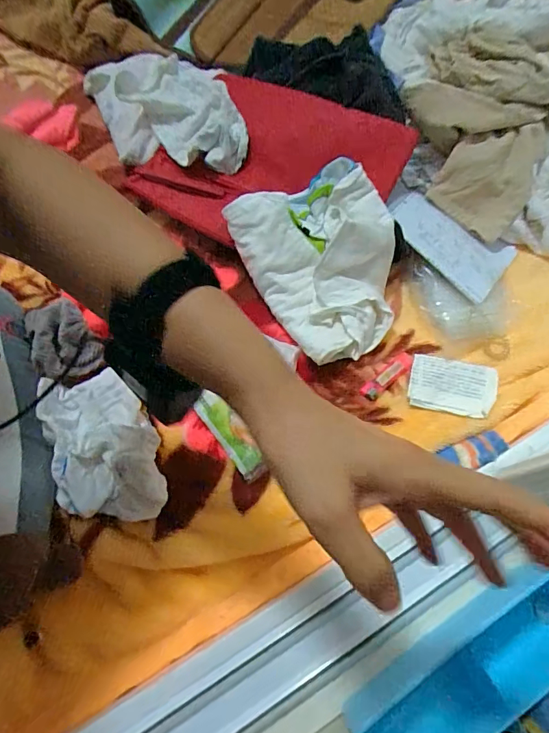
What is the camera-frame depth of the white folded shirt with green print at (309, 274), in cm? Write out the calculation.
Opposite edges: (273, 191), (357, 359)
True size across the view ≈ 24.3 cm
Apparent size = sqrt((357 - 273)^2 + (359 - 191)^2) = 188 px
Focal length ≈ 450 px
Depth = focal length * true size / apparent size = 450 * 24.3 / 188 = 58.2 cm
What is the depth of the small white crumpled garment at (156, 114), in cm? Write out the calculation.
Opposite edges: (101, 116), (242, 116)
True size across the view ≈ 21.3 cm
Apparent size = 242 - 101 = 141 px
Depth = focal length * true size / apparent size = 450 * 21.3 / 141 = 68.0 cm
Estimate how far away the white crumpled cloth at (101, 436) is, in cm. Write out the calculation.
Opposite edges: (106, 368), (142, 521)
True size across the view ≈ 17.4 cm
Apparent size = sqrt((142 - 106)^2 + (521 - 368)^2) = 157 px
Depth = focal length * true size / apparent size = 450 * 17.4 / 157 = 49.9 cm
